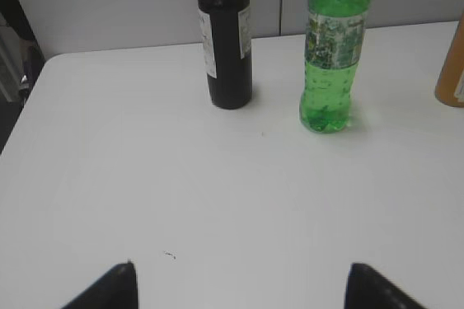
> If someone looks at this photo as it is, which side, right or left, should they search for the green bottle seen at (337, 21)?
Right.
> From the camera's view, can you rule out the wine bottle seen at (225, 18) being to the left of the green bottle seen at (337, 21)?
No.
